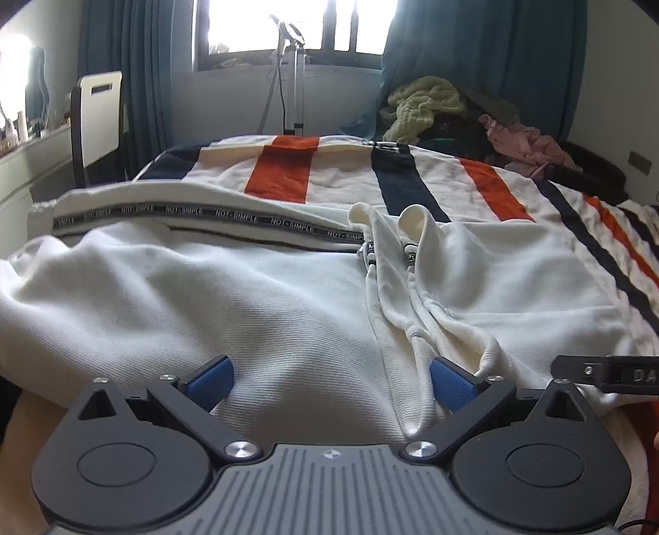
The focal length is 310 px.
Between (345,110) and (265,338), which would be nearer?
(265,338)

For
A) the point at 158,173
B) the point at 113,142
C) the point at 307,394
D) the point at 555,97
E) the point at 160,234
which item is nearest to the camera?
the point at 307,394

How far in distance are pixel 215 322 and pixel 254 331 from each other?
0.026 metres

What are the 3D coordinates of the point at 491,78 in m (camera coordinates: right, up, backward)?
(0.918, 1.220, -1.299)

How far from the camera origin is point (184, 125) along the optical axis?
1.435 meters

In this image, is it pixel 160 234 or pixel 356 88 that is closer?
pixel 160 234

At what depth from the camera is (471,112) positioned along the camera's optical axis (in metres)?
1.214

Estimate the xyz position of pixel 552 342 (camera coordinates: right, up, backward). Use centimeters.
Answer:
(17.0, -4.2, -19.3)

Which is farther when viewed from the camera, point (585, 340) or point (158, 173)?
point (158, 173)

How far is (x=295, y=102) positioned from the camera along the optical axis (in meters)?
1.375

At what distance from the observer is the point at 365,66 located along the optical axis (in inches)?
54.28

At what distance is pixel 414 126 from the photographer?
1.161 metres

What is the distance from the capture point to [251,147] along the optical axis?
0.498 metres

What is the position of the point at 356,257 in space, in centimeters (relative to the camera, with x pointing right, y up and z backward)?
(1.9, 2.6, -26.6)

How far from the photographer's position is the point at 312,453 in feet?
0.195

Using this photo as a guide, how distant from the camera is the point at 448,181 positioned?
52.8cm

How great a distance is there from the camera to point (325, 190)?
0.447 m

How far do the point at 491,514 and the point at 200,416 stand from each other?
0.073 metres

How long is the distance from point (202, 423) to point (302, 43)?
1665mm

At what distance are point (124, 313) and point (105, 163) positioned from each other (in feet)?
5.212

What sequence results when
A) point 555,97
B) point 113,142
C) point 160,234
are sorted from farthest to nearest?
point 555,97, point 113,142, point 160,234

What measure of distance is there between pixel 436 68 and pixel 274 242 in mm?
1618

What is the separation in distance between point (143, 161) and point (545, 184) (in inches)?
74.27
